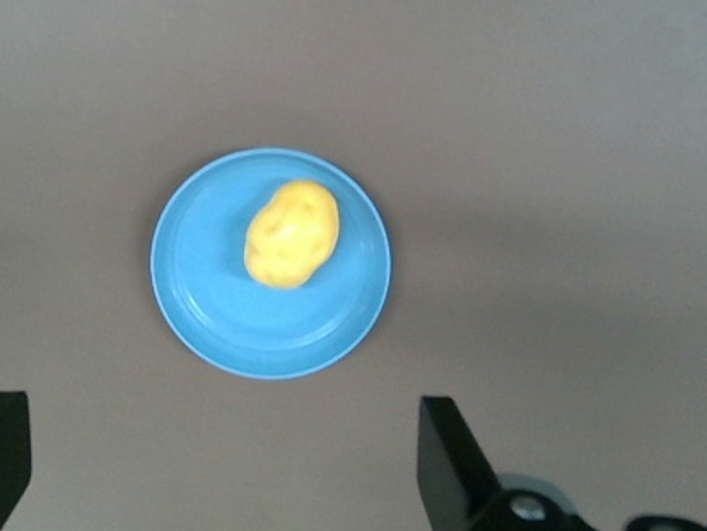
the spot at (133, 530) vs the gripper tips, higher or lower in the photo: lower
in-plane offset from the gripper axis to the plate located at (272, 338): 1.3 centimetres to the right / 13.4 centimetres down
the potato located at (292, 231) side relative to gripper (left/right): right
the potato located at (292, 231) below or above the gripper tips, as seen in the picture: above
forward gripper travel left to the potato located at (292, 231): 34.8 centimetres
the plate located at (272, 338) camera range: 57.0 centimetres
